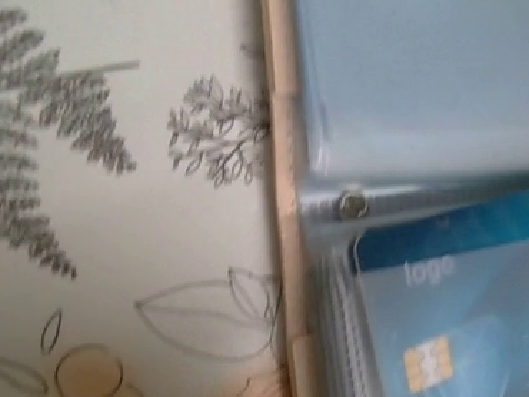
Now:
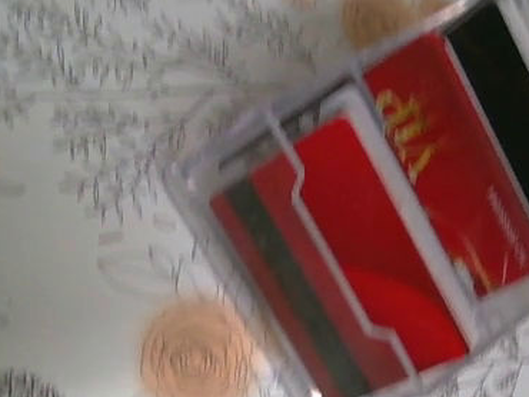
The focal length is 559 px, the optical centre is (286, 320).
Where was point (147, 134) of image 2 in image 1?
out of view
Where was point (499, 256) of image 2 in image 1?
out of view
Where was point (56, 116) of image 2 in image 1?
out of view
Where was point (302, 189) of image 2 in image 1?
out of view
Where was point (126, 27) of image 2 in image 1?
out of view
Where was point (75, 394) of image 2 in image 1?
out of view
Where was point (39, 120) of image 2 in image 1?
out of view
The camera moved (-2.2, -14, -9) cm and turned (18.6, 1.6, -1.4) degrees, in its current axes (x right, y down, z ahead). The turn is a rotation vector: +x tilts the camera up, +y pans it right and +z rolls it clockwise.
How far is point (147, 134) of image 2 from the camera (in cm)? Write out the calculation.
Match in image 1: out of view, so can't triangulate
Estimated depth ≈ 18.9 cm
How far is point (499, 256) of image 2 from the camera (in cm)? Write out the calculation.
Match in image 1: out of view, so can't triangulate
Estimated depth ≈ 18.8 cm
